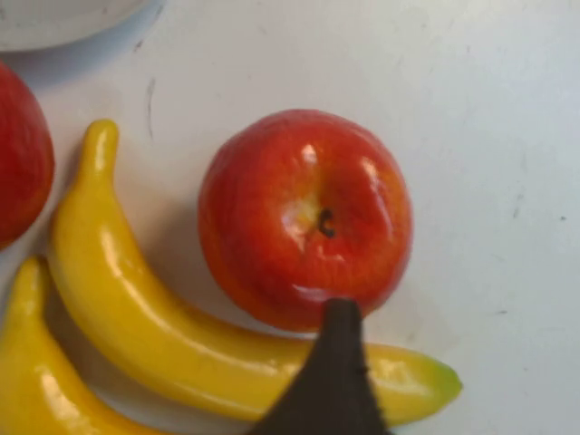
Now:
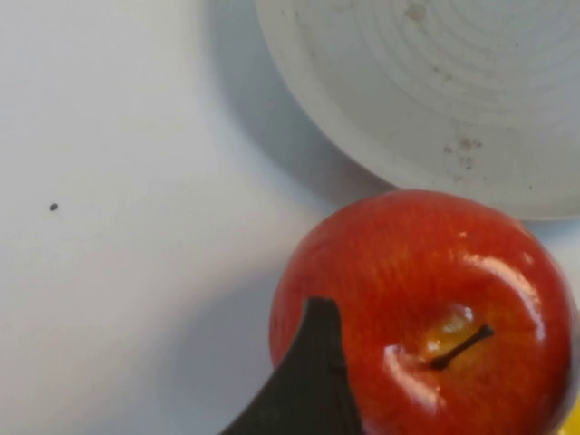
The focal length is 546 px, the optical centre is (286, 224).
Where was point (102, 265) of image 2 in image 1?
out of view
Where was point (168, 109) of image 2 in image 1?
out of view
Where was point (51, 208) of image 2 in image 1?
out of view
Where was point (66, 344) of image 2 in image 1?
out of view
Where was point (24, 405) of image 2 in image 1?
out of view
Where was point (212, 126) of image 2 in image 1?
out of view
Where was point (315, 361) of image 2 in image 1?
on the gripper
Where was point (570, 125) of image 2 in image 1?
out of view
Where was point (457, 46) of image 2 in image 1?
out of view
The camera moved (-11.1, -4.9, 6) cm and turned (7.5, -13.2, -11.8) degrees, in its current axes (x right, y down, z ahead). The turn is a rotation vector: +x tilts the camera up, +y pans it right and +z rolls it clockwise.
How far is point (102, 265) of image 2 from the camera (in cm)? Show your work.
Same point in image 1: out of view, so can't triangulate
Depth: about 20.8 cm
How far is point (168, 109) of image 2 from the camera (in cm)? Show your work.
Same point in image 1: out of view, so can't triangulate
Depth: about 21.3 cm
